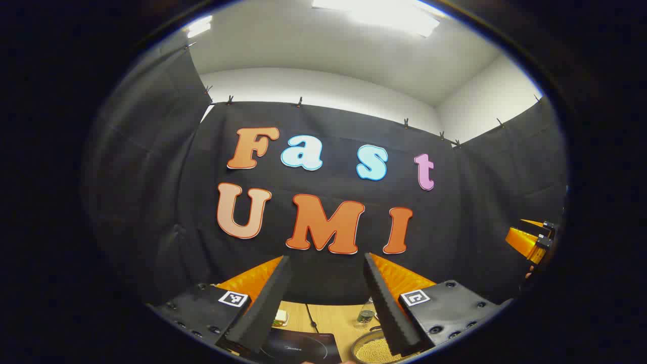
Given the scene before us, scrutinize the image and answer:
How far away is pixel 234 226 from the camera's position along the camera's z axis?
80.8 centimetres

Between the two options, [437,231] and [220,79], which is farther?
[220,79]

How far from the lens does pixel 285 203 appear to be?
0.881m

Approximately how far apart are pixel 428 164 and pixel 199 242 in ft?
5.933

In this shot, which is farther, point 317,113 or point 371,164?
point 317,113

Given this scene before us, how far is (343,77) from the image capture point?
237.1cm

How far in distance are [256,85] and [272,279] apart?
313.3 centimetres

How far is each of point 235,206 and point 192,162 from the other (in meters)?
0.574

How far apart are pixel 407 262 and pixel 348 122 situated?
1243 millimetres

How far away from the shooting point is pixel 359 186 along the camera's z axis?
0.962 metres

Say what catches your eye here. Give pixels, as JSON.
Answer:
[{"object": "induction cooktop", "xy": [303, 346]}]

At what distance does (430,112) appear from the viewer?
244.4cm

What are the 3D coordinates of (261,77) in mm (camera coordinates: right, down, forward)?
(-1167, -2272, 2232)

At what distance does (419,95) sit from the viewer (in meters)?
2.386

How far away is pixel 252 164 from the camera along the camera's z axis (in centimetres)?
97.8

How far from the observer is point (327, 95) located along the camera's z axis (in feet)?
7.438

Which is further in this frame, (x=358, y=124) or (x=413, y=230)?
(x=358, y=124)

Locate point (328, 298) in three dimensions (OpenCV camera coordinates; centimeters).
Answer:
(3.1, 75.8, 73.4)
